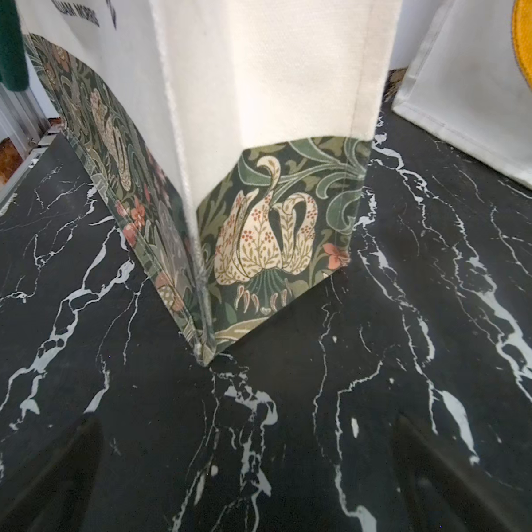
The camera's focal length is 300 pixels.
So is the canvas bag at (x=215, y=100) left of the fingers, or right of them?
left
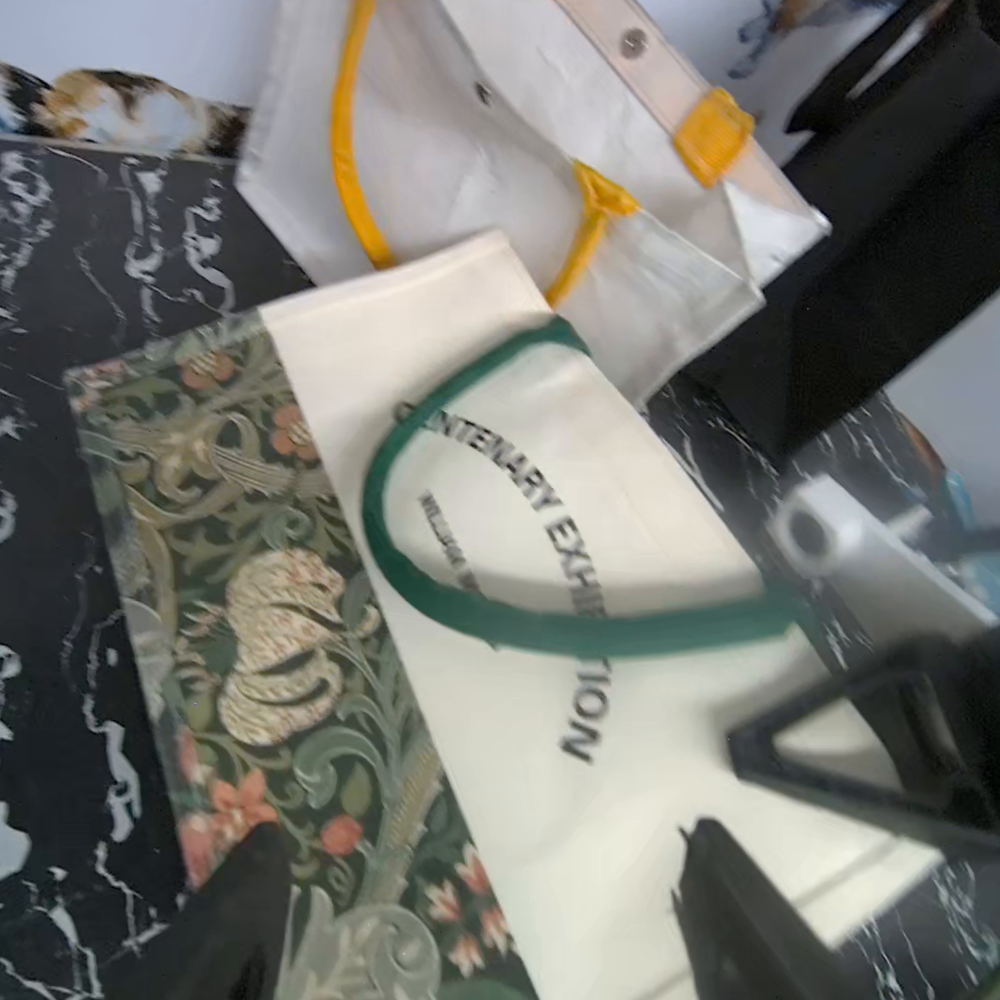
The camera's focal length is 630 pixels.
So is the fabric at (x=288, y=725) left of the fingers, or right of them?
left
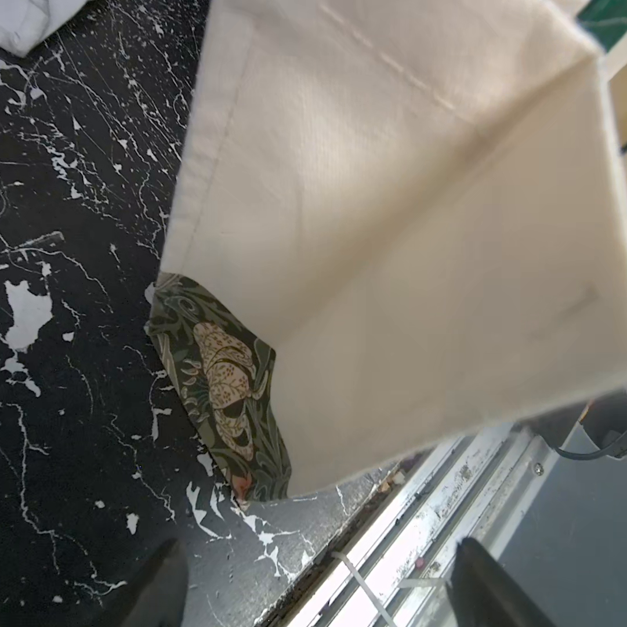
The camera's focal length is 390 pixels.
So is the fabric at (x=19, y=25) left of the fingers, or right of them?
left
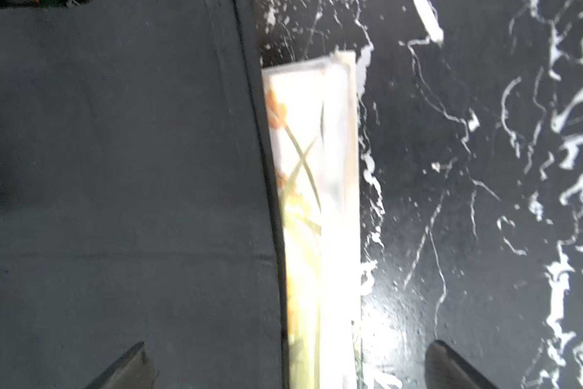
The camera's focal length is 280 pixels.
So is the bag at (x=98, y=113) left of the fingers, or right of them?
left
